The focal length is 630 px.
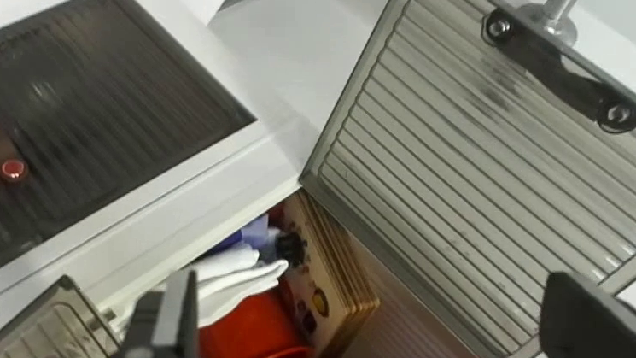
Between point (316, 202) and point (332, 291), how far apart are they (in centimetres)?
7.3

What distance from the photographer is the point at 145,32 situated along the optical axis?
1.782ft

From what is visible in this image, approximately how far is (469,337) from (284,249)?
153mm

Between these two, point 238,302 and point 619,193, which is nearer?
point 619,193

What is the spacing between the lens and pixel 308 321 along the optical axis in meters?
0.513

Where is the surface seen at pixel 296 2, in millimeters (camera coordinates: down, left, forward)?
(-309, 40, 1129)

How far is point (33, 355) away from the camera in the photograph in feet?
1.142

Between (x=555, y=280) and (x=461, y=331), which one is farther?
(x=461, y=331)

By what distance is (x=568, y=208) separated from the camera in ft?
1.208

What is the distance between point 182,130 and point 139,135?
3.4cm

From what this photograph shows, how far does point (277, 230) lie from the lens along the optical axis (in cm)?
50.6

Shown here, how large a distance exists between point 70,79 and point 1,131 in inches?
2.95

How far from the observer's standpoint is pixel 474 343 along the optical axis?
444 mm

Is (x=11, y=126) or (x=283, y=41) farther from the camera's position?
(x=283, y=41)

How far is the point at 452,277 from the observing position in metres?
0.438

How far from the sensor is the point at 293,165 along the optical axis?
49.1cm

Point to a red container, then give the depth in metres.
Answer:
(255,340), 0.493 metres

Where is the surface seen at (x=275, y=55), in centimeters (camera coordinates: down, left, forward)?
(-20.4, 7.3, 106.1)
